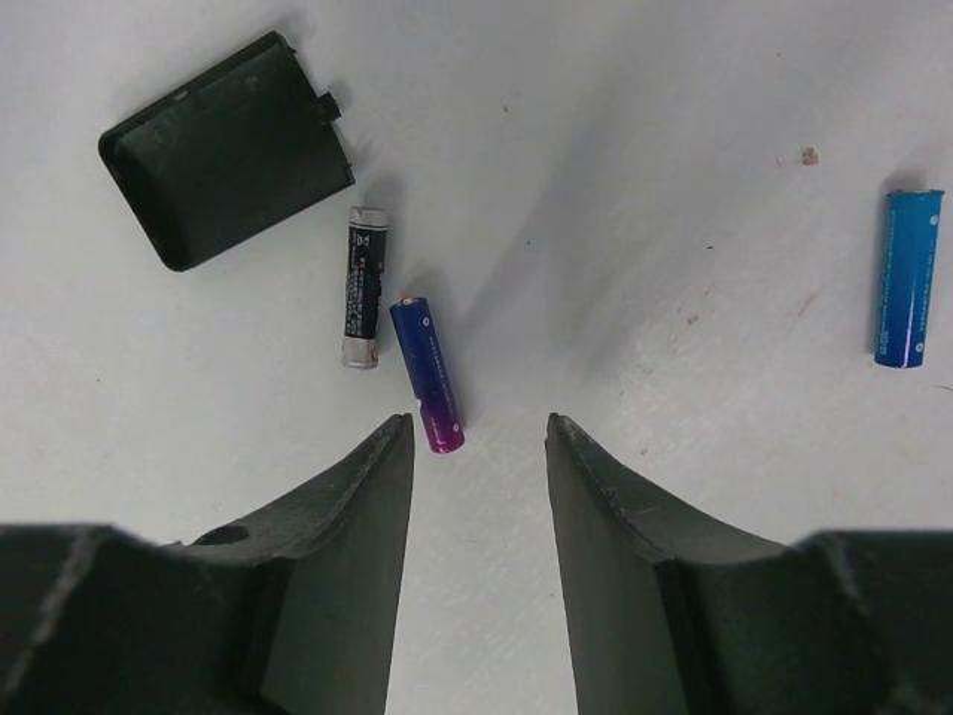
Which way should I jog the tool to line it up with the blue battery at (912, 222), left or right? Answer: Right for the blue battery at (912, 222).
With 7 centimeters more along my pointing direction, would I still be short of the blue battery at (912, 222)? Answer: No.
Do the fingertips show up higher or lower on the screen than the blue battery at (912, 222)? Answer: In the image, the fingertips appear lower than the blue battery at (912, 222).
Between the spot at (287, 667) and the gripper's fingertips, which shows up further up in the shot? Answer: In the shot, the gripper's fingertips appear further up.
